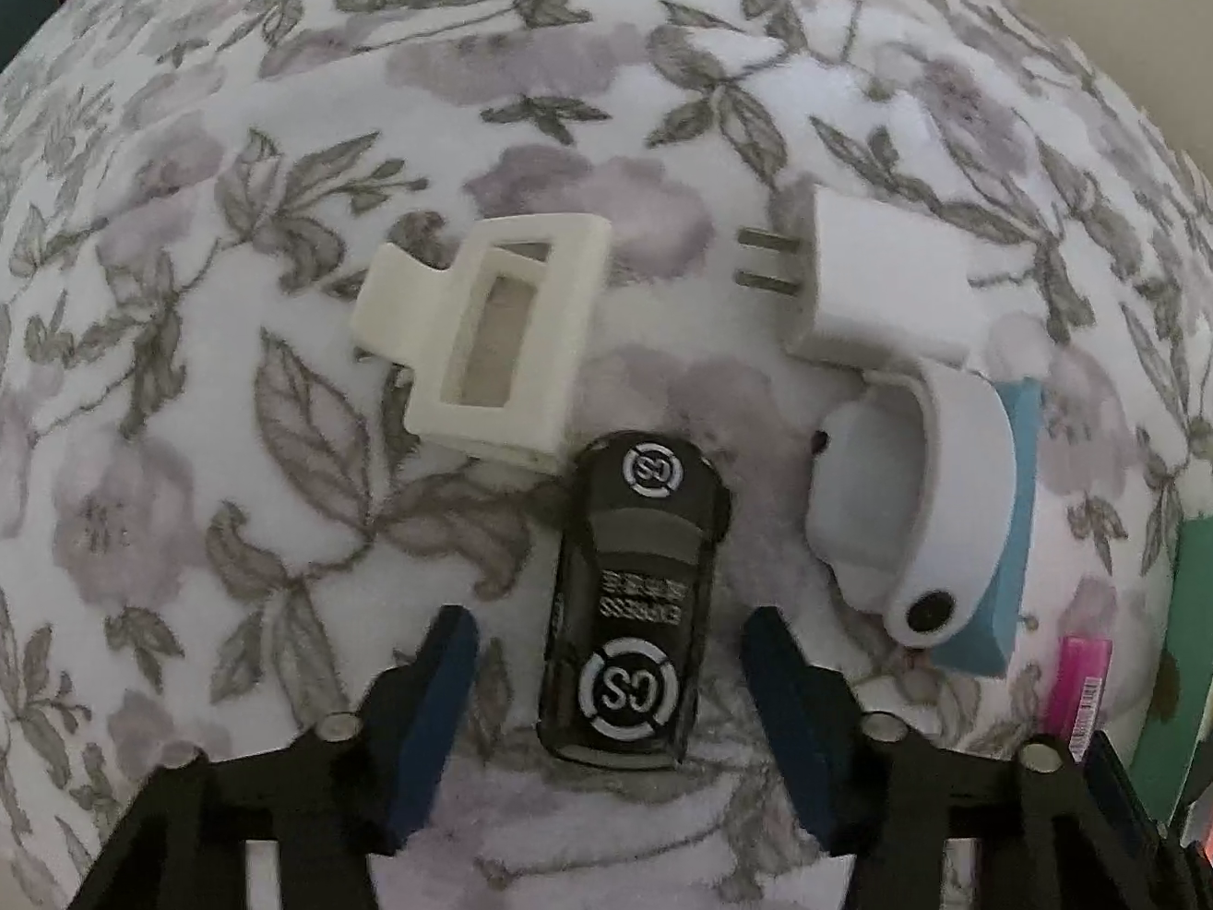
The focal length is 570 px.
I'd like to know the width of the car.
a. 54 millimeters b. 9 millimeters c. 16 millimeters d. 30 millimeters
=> d.
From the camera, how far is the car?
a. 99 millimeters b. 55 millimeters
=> a.
